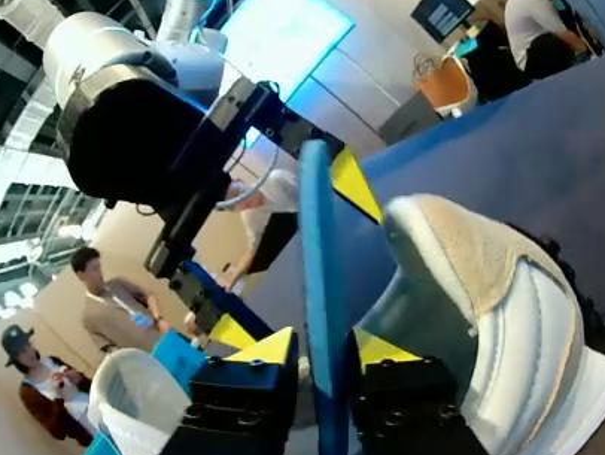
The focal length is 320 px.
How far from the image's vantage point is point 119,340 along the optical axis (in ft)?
5.231

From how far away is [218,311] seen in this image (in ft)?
0.534

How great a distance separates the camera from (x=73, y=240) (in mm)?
5103

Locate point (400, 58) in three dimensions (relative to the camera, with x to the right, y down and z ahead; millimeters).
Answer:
(708, -1240, 2007)

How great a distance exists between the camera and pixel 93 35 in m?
0.188

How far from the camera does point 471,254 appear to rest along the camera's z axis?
72mm

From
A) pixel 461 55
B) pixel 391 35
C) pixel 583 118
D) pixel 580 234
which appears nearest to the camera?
pixel 580 234

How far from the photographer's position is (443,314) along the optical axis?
0.400ft

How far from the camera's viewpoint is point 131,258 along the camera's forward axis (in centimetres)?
234.8

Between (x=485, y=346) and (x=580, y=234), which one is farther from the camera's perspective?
(x=580, y=234)

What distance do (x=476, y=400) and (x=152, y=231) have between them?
2.626 m

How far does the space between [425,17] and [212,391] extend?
2.763 metres

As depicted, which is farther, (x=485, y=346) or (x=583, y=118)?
(x=583, y=118)

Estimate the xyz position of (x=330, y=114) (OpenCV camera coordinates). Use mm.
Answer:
(181, -766, 2035)

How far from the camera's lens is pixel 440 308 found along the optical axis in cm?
12.1

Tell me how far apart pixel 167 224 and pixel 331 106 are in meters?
2.022

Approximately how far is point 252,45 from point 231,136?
1.893 m

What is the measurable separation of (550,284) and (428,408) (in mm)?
49

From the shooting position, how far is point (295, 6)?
1.565 metres

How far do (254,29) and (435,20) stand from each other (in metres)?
1.454

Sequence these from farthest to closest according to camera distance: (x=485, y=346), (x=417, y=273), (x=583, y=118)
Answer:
1. (x=583, y=118)
2. (x=417, y=273)
3. (x=485, y=346)

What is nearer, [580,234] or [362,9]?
[580,234]

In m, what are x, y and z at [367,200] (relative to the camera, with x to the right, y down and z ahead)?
(0.030, -0.012, 0.143)
